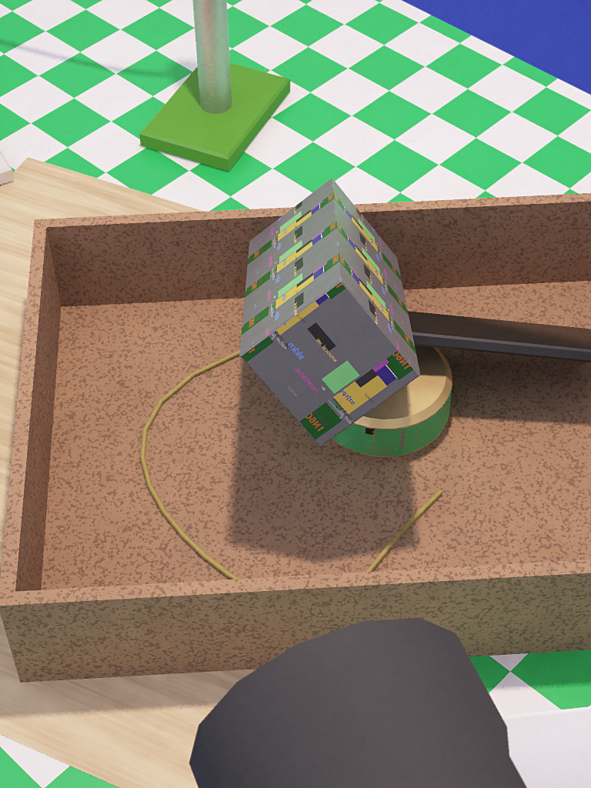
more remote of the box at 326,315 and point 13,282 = Point 13,282
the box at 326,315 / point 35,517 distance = 21.1 cm
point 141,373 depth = 94.7 cm
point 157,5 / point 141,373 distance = 43.6 cm
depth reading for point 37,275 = 90.6 cm
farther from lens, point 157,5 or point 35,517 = Point 157,5
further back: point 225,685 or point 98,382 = Point 98,382
